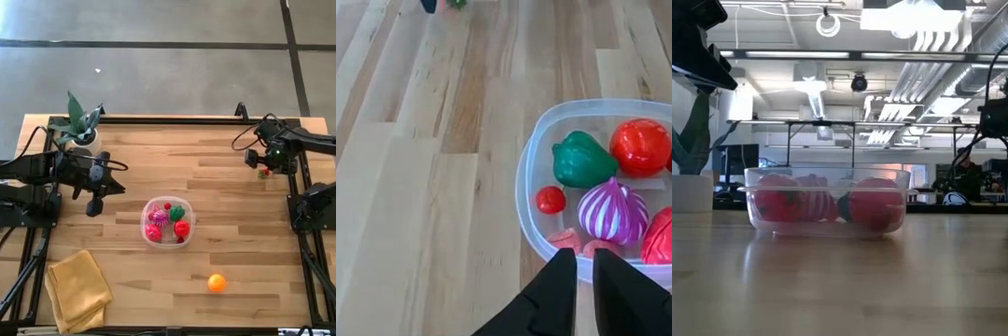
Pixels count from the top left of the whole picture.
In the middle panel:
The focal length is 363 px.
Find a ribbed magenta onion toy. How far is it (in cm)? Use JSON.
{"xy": [613, 210], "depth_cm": 28.2}
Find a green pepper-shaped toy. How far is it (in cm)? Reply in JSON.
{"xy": [582, 158], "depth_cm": 30.8}
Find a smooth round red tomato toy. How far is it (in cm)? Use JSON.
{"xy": [641, 145], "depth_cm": 31.0}
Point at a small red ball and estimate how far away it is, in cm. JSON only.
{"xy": [549, 200], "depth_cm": 31.6}
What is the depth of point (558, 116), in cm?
38.7
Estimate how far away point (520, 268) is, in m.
0.299
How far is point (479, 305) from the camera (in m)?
0.282
